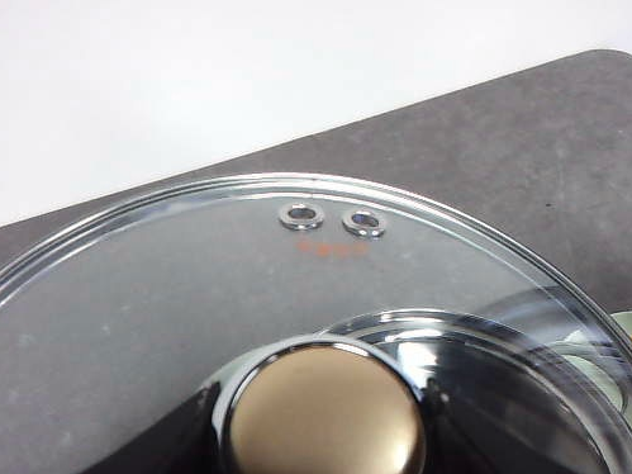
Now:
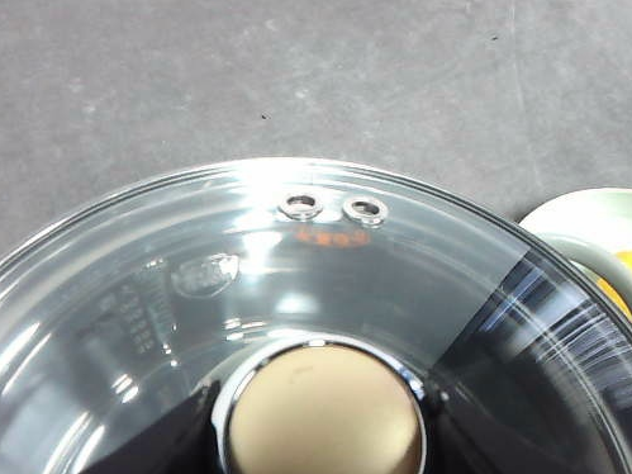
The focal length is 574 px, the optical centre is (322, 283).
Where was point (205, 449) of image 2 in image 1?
on the gripper
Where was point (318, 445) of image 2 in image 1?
moved
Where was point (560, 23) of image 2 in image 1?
[599, 190]
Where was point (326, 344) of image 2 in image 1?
moved
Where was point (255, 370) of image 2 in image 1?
moved
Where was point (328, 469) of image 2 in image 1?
moved
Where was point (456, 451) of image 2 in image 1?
on the gripper
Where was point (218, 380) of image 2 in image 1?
on the gripper
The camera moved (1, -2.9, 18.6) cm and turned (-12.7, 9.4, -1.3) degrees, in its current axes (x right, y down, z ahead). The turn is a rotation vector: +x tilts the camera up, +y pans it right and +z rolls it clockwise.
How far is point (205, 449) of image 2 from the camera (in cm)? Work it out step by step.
In image 1: it moves with the camera, so can't triangulate
Estimated depth ≈ 11.6 cm
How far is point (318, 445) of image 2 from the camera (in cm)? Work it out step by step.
In image 1: it moved, so can't triangulate
Estimated depth ≈ 10.5 cm
